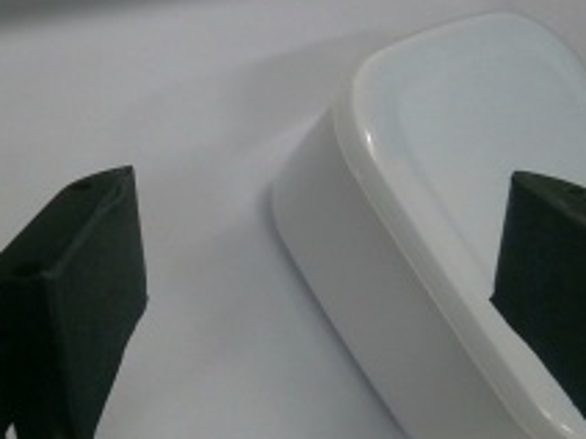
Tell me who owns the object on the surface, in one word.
Unknown
What's the straight distance from the point at [222, 329] over to the container at [468, 131]?
9 centimetres
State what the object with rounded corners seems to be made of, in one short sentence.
It seems to be made of smooth, glossy plastic.
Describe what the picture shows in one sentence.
A white container with rounded corners and a pale lid sits on a white surface between two dark gripper fingers.
i need the depth for the container at [468, 131]
17 centimetres
Of the point at [222, 329] and the point at [225, 6], which lies nearer to the camera?
the point at [222, 329]
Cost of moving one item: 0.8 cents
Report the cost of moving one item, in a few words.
0.8 cents
